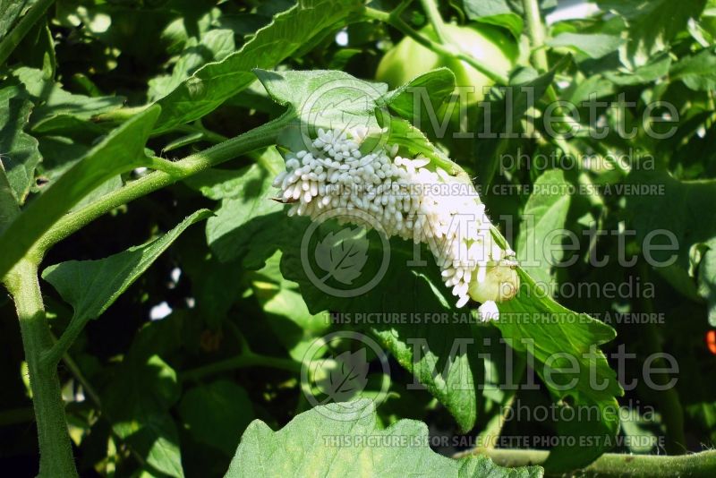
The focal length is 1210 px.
### nearer the camera? the unripe tomato or the green tomato plant leaf @ (566,370)
Answer in JSON.
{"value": "green tomato plant leaf"}

### Estimate how far from the lens the large green leaf @ (417,325) is. Measure in m. Answer in JSON.
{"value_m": 0.38}

### Based on this photo, what's the distance between the unripe tomato @ (465,75) and the green tomato plant leaf @ (566,370), in m? Answer in JSON.
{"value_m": 0.13}

